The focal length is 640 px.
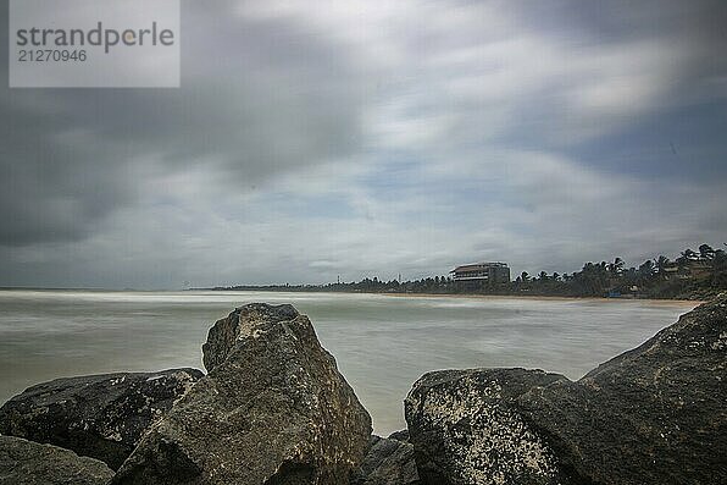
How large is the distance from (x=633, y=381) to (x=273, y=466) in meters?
2.04

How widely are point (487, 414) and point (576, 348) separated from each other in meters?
15.1

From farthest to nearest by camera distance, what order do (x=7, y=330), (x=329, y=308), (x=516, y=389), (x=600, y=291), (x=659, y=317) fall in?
(x=600, y=291), (x=329, y=308), (x=659, y=317), (x=7, y=330), (x=516, y=389)

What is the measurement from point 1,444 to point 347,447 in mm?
2214

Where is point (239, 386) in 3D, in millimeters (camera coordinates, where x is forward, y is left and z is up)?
(3564, 692, -805)

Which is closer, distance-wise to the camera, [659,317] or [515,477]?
[515,477]

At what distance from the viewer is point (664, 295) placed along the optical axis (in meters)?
51.1

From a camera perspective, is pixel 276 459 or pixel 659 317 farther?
pixel 659 317

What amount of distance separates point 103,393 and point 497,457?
3103 mm

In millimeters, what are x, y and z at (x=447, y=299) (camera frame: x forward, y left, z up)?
(62239, -8153, -5603)

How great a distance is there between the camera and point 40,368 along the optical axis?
13013 millimetres

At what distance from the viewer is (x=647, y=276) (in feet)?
208

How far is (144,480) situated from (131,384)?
194 centimetres

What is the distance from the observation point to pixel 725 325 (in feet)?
12.0

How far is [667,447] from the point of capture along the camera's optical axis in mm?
3367

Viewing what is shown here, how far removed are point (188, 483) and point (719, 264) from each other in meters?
60.5

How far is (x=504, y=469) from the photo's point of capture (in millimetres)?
3528

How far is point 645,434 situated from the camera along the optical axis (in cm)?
341

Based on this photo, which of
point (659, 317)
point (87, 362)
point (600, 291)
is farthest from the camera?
point (600, 291)

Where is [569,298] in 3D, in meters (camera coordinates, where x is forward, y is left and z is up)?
(59.85, -19.28, -5.27)

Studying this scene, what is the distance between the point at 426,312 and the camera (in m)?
37.4

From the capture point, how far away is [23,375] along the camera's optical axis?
12029mm

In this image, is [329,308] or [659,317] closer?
[659,317]
